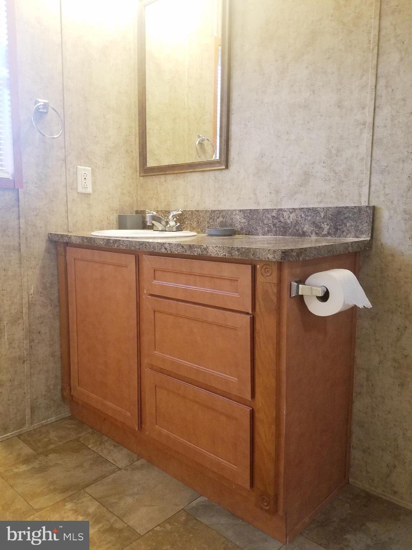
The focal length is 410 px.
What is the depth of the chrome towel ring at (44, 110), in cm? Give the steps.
Edges: (46, 100), (46, 138)
Physical size ≈ 15.1 cm
Apparent size = 138 − 100 = 38 px
Distance = focal length × physical size ÷ apparent size = 410 × 15.1 ÷ 38 = 162.9 cm
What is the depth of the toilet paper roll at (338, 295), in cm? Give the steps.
Edges: (303, 296), (367, 297)
Physical size ≈ 16.2 cm
Apparent size = √((367 − 303)² + (297 − 296)²) = 64 px
Distance = focal length × physical size ÷ apparent size = 410 × 16.2 ÷ 64 = 103.8 cm
